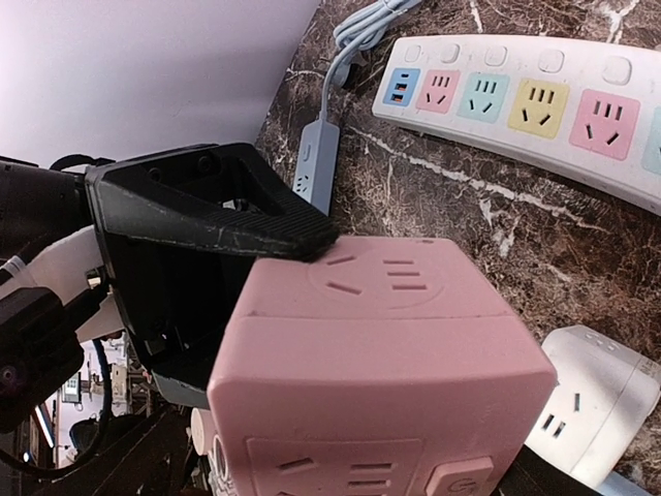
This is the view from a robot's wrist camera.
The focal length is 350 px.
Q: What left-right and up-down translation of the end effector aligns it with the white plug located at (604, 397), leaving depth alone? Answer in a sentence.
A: Before approaching the white plug located at (604, 397), the arm must first move 0.109 m to the right and 0.006 m down.
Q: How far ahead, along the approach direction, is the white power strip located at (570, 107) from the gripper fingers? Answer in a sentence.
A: Along where the gripper points, the separation between its tips and the white power strip located at (570, 107) is 0.101 m.
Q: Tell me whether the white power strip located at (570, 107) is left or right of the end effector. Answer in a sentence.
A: To center on the white power strip located at (570, 107), the arm must translate right.
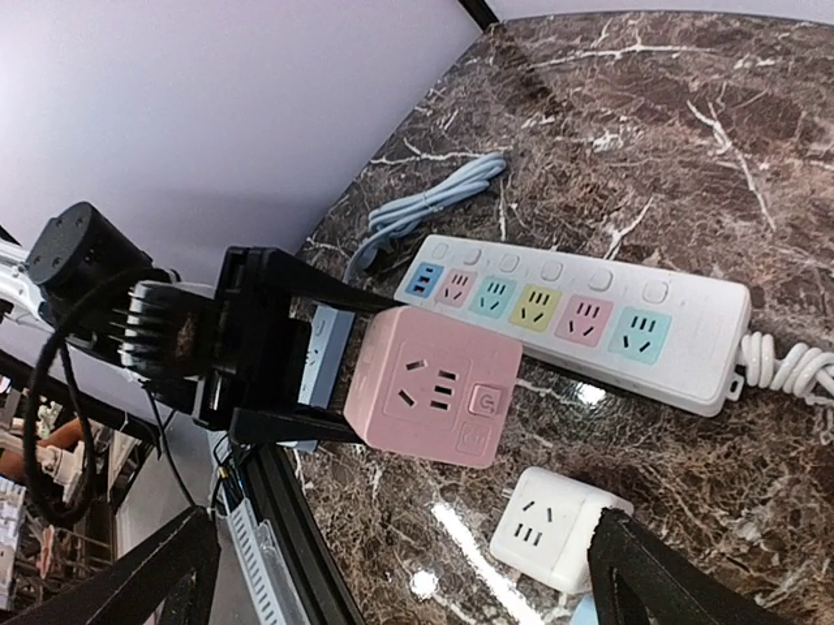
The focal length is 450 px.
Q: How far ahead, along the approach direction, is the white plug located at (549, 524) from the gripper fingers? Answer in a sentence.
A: Along where the gripper points, the separation between its tips and the white plug located at (549, 524) is 0.076 m.
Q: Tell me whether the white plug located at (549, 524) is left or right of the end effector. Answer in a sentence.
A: To center on the white plug located at (549, 524), the arm must translate right.
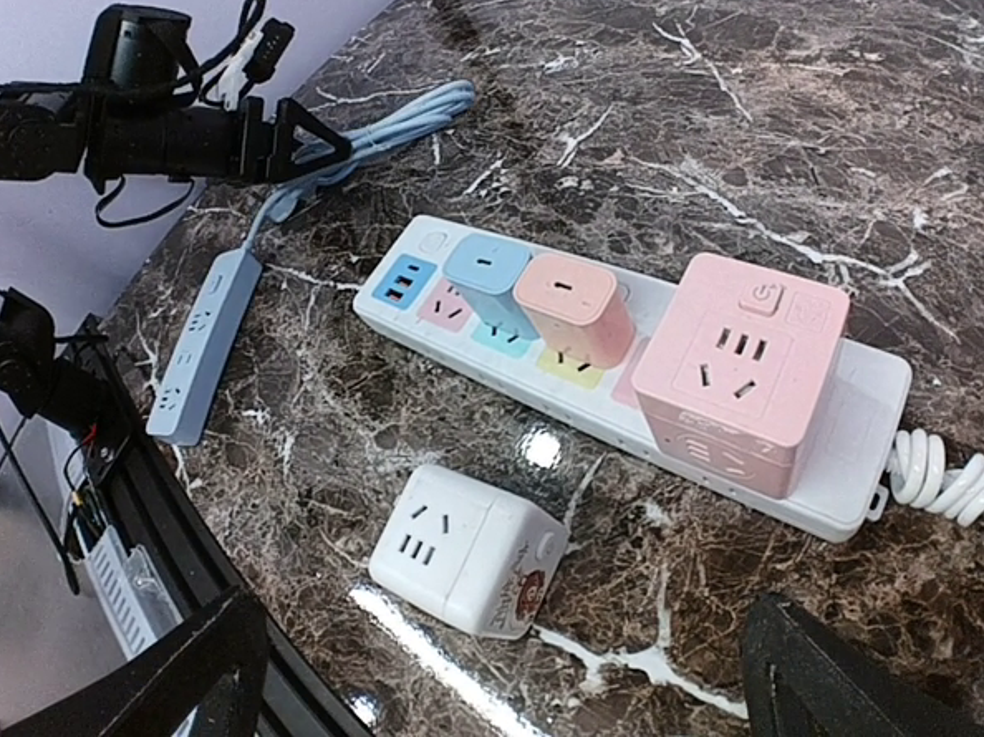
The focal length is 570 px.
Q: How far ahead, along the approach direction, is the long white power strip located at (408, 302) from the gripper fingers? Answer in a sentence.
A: Along where the gripper points, the separation between its tips and the long white power strip located at (408, 302) is 0.239 m.
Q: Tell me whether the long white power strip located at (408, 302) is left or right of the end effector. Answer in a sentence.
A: To center on the long white power strip located at (408, 302), the arm must translate left.
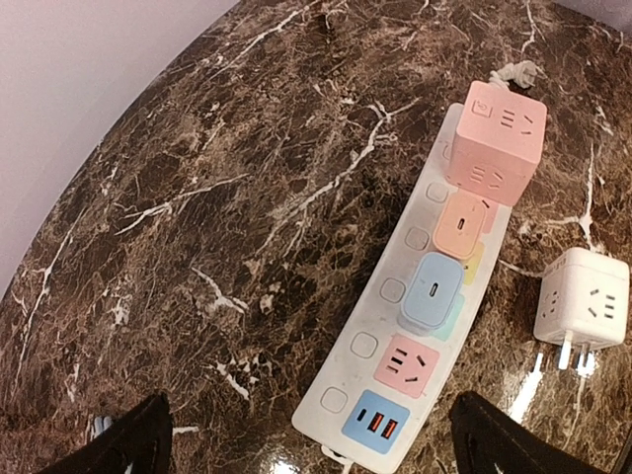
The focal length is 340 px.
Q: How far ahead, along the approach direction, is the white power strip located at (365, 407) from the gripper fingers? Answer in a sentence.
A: Along where the gripper points, the separation between its tips and the white power strip located at (365, 407) is 0.073 m.
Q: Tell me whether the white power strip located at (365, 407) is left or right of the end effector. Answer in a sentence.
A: To center on the white power strip located at (365, 407), the arm must translate right.
